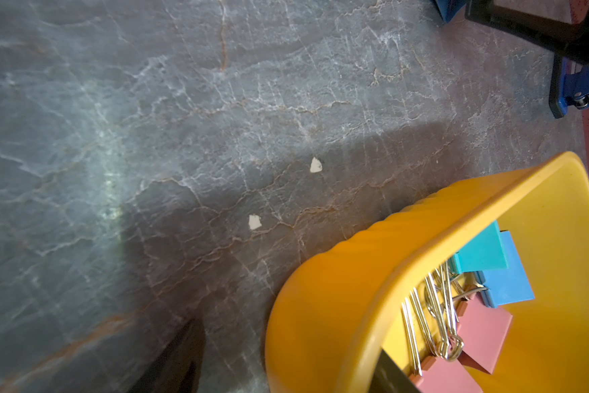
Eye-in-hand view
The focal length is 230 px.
Q1. How much does the wrist need to advance for the fingertips to be even with the blue clip at [506, 282]? A rough figure will do.
A1. 7cm along the approach axis.

Q2. so is the blue clip at [506, 282] left of the tool tip or what
A2. no

